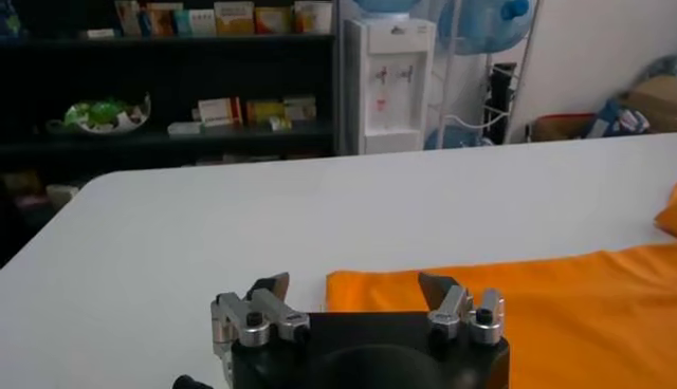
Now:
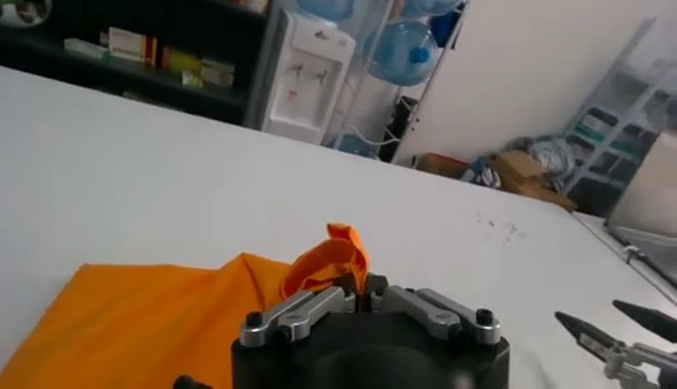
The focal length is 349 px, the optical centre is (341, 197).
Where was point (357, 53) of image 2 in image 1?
[437, 36]
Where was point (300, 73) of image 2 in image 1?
[385, 78]
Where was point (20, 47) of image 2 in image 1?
[137, 146]
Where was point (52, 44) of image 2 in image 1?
[159, 134]
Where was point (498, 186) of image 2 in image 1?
[646, 128]
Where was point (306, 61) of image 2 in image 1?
[388, 64]
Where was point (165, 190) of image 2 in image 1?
[366, 267]
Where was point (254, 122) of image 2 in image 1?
[346, 146]
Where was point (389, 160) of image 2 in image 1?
[501, 139]
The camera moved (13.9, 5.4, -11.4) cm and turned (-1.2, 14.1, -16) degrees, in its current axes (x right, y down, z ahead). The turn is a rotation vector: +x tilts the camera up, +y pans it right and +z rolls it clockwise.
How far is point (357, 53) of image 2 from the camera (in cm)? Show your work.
In image 1: (437, 36)
Lens distortion: small
Without the rotation = (437, 36) rotated by (1.2, -14.1, 16) degrees = (390, 55)
Shift in x = 390 - 357 = 33 px
Pixels from centre = 390 - 341 = 49 px
Depth = (focal length * move right - pixels from centre * move ahead) / shift = (349 * 13.9 - 49 * (-11.4)) / 33 = (4851.1 - (-558.6)) / 33 = 5409.7 / 33 = 163.9 cm
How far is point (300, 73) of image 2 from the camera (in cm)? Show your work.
In image 1: (385, 78)
Lens distortion: small
Without the rotation = (385, 78) rotated by (1.2, -14.1, 16) degrees = (332, 76)
Shift in x = 332 - 300 = 32 px
Pixels from centre = 332 - 341 = -9 px
Depth = (focal length * move right - pixels from centre * move ahead) / shift = (349 * 13.9 - (-9) * (-11.4)) / 32 = (4851.1 - 102.6) / 32 = 4748.5 / 32 = 148.4 cm
